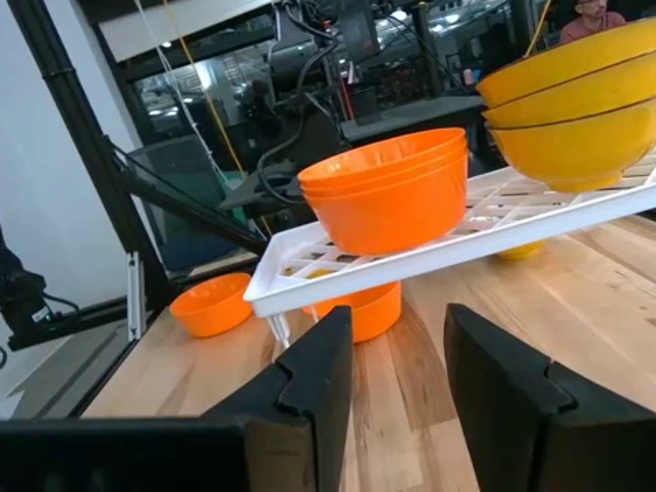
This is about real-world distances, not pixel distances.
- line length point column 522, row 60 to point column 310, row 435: 0.258 metres.
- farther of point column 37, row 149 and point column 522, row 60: Point column 37, row 149.
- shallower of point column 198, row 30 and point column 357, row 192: Point column 357, row 192.
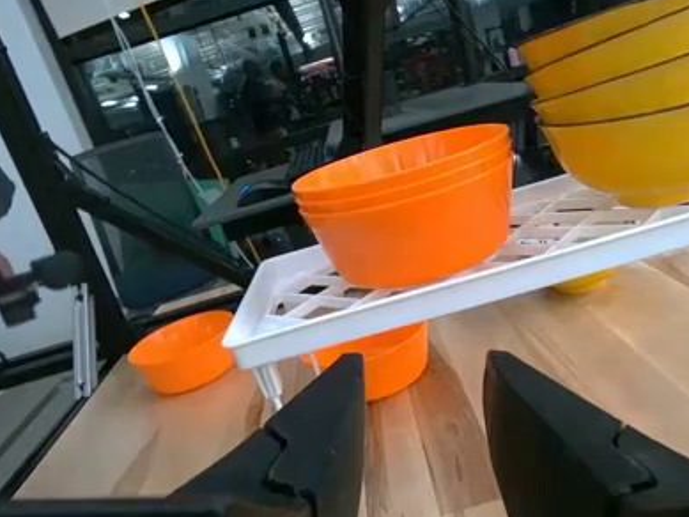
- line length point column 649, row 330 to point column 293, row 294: 0.301 metres.
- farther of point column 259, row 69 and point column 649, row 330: Point column 259, row 69.
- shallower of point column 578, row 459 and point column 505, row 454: Point column 578, row 459.
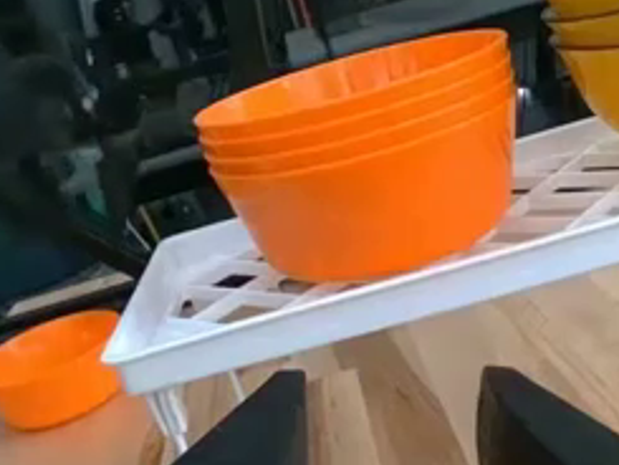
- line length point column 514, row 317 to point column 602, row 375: 0.105 metres.
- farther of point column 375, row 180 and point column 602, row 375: Point column 602, row 375.
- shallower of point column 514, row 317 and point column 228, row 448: Point column 228, row 448.
